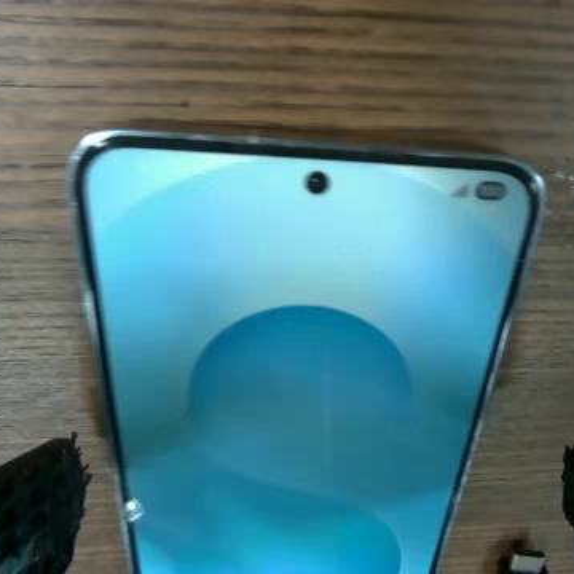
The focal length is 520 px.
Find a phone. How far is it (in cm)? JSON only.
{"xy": [306, 265], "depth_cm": 8.2}
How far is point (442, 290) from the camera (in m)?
0.087
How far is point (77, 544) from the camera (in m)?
0.118
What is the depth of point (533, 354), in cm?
10.5
